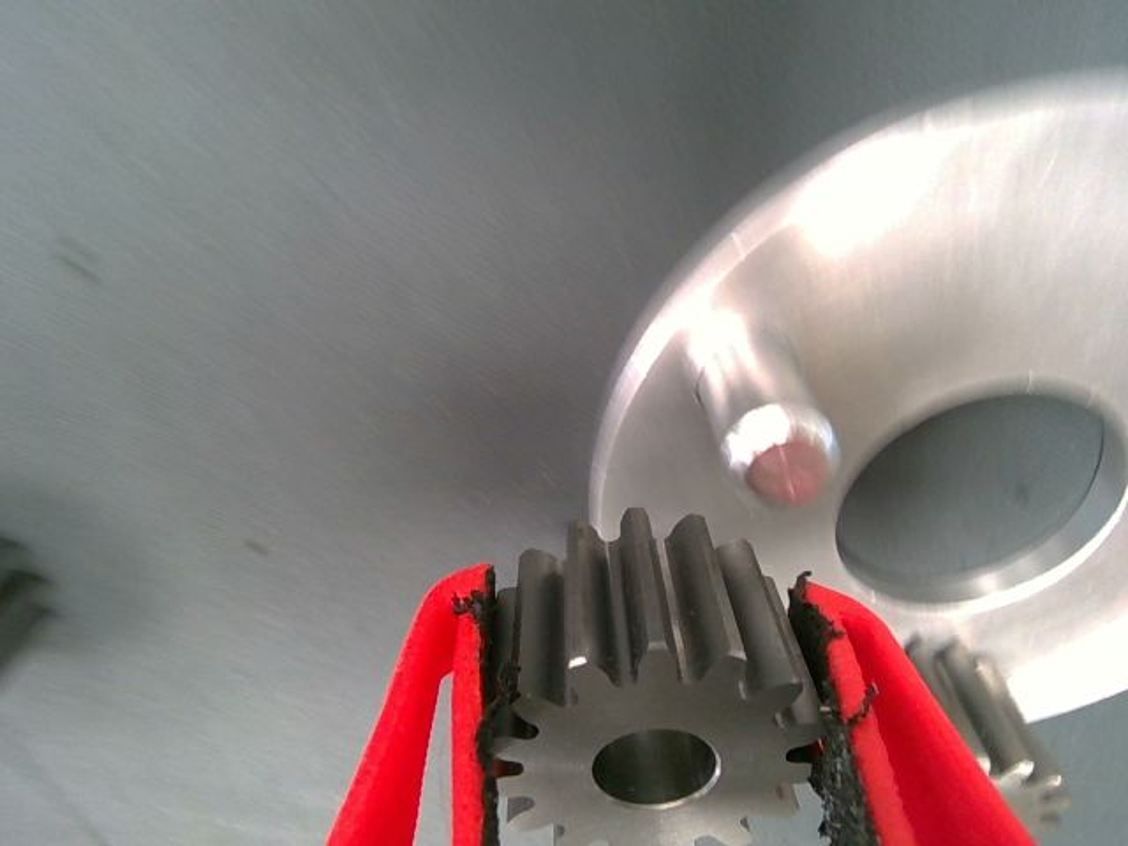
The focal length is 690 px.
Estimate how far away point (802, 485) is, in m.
0.084
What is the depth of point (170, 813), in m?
0.188
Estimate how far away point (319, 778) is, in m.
0.178
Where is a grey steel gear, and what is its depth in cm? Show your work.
Position in the image: (660, 712)
Edges: (499, 677), (809, 677)
Size in pixels = 809 - 499 = 310 px
Physical size ≈ 3.5 cm
Distance from the camera = focal length * physical size / size in pixels = 690 * 3.5 / 310 = 7.8 cm
